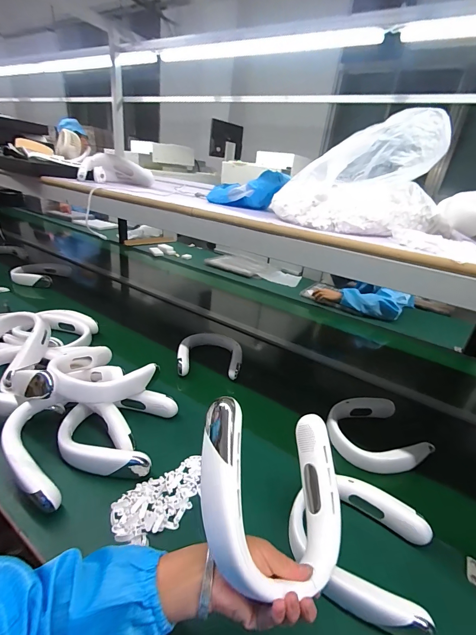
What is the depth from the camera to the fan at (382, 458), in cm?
74.3
